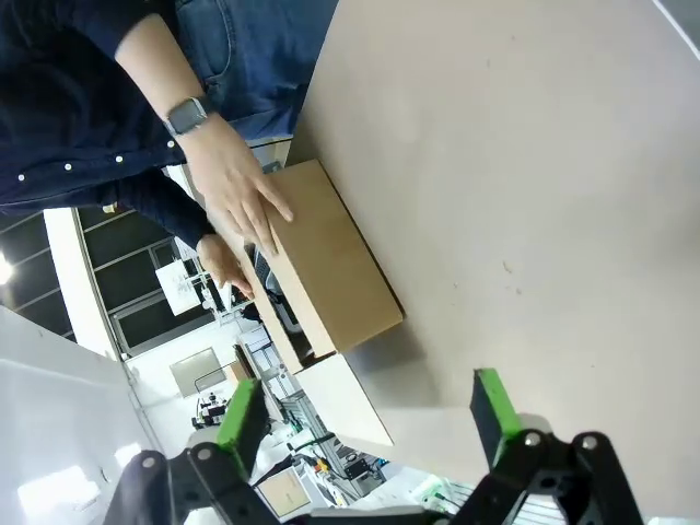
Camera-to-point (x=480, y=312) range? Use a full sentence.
The camera sees point (x=480, y=312) at a depth of 1.2 ft.
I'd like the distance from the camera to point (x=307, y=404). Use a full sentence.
In this image, the depth of point (x=307, y=404) is roughly 7.6 ft.
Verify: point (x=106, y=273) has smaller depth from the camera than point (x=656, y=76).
No
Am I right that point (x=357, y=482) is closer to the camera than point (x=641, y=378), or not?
No
